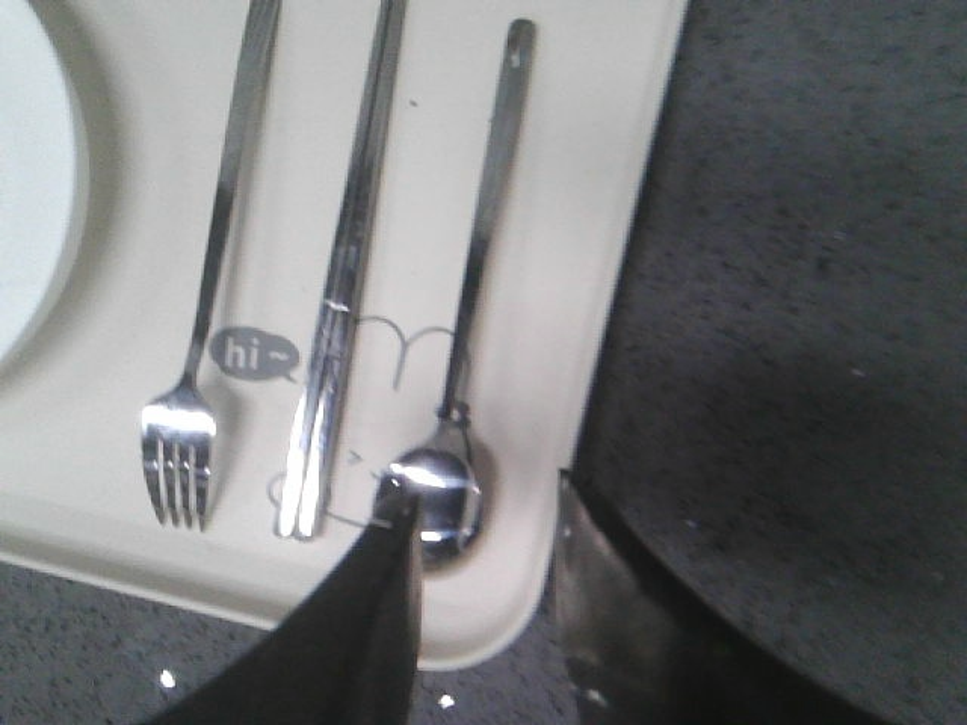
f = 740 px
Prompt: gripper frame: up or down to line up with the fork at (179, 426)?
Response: Down

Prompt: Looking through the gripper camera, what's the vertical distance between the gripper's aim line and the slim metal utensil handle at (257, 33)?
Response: Up: 0.080 m

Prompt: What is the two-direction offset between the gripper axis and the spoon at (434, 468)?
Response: Left: 0.018 m; down: 0.053 m

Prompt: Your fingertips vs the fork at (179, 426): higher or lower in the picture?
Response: Lower

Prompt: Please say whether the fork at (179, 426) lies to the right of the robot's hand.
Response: No

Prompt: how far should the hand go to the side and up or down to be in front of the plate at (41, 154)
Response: Left: 0.150 m; up: 0.042 m

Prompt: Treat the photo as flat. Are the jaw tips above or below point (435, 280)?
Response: Below

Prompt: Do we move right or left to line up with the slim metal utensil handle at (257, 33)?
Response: Left

